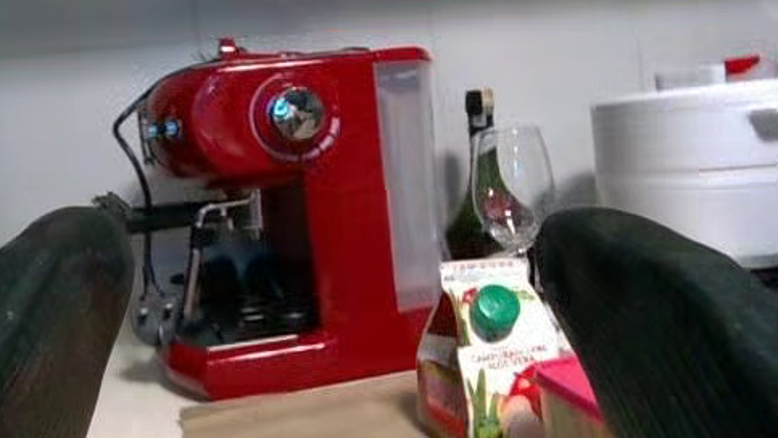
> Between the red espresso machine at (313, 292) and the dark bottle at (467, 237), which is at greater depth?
It's the dark bottle.
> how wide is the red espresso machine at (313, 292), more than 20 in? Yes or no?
no
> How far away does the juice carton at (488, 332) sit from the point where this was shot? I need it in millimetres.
The depth is 409 mm.
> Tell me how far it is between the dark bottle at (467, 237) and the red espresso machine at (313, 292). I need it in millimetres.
About 219 mm, straight-line.
